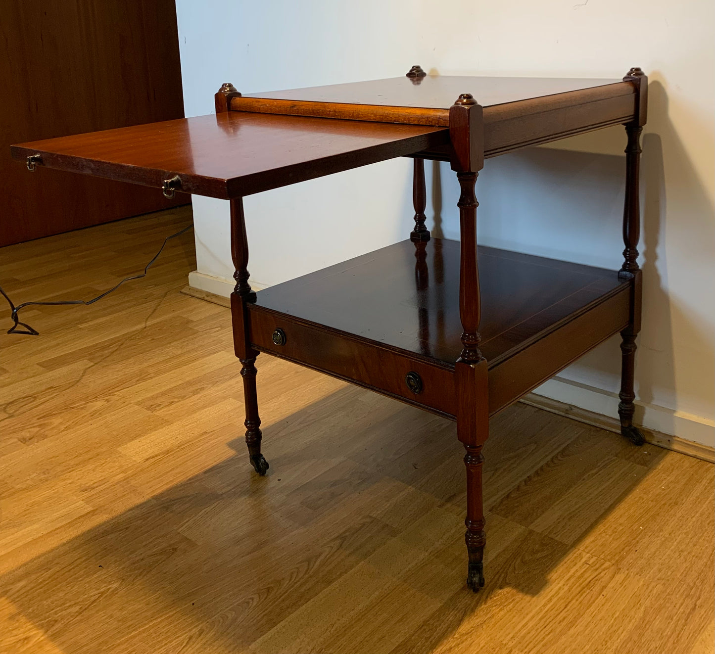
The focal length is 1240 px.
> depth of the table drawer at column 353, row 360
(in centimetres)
Roughly 164.5 cm
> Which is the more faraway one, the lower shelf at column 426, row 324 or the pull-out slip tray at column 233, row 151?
The lower shelf
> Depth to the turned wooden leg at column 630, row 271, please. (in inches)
Roughly 71.3 in
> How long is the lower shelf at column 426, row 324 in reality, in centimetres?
Roughly 52.3 cm
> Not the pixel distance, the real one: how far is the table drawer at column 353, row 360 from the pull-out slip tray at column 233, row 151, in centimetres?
Roughly 35.3 cm
